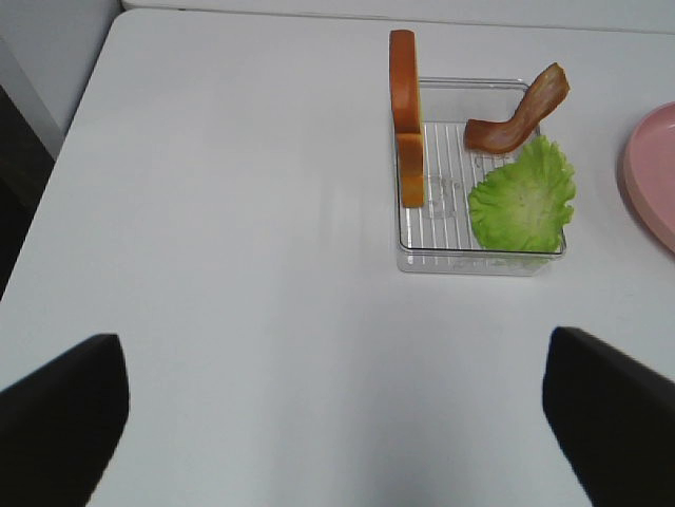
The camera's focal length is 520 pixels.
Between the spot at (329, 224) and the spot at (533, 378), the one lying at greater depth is the spot at (329, 224).
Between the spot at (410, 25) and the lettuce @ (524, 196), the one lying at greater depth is the spot at (410, 25).
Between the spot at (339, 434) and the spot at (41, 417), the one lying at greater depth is the spot at (339, 434).
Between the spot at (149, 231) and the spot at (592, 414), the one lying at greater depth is the spot at (149, 231).
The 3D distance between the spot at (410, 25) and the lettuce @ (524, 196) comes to 10.7 inches.
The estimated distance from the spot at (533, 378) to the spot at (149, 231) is 13.5 inches.
